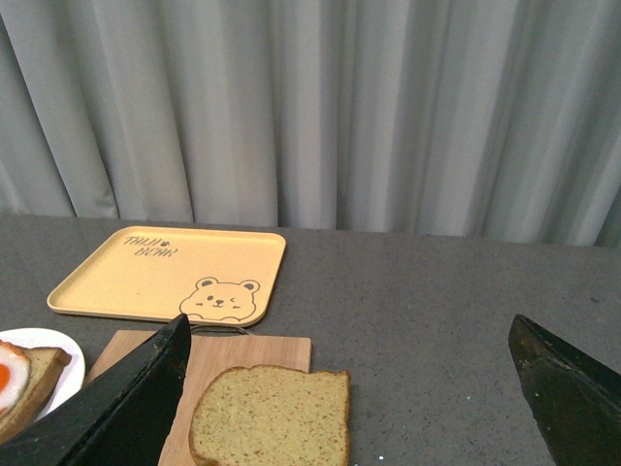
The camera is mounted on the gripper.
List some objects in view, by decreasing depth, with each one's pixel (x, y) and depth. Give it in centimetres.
- gray curtain: [498, 119], 61.3 cm
- yellow bear tray: [211, 277], 59.4 cm
- wooden cutting board: [210, 356], 44.4 cm
- white plate: [71, 380], 40.7 cm
- brown bread slice: [48, 364], 39.9 cm
- fried egg: [15, 365], 39.1 cm
- brown bread slice: [260, 415], 36.1 cm

